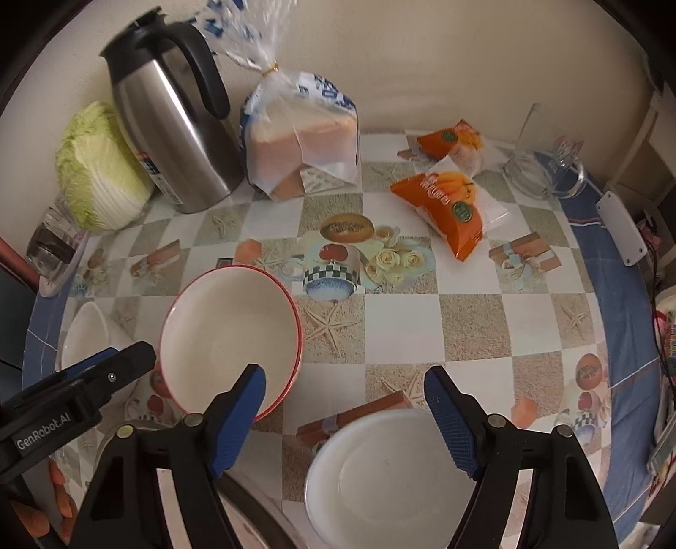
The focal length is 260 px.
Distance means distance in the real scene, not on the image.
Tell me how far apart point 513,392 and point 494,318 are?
0.231 ft

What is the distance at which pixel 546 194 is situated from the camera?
0.814 ft

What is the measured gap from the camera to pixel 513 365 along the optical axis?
0.616 feet

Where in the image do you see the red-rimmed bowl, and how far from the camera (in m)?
(233, 338), 0.207 m

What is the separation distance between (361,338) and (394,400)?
0.06m

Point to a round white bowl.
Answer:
(393, 477)

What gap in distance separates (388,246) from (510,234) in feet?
0.47

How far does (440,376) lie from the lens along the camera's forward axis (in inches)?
3.87

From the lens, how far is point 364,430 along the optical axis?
0.14 m

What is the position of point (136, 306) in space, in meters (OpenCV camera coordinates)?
(-0.251, 0.011, 0.242)

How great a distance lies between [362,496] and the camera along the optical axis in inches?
6.02

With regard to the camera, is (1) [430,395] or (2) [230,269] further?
(2) [230,269]

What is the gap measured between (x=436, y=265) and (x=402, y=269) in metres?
0.03

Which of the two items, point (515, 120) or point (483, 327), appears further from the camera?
point (515, 120)

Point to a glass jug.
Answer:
(549, 169)

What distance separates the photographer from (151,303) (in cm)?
24.2

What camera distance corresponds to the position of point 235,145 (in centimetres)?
26.8

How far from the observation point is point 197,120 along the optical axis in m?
0.20

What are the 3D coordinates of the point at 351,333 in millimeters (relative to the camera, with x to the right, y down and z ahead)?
(8, 30, 213)

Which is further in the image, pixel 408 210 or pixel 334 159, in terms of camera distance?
pixel 408 210
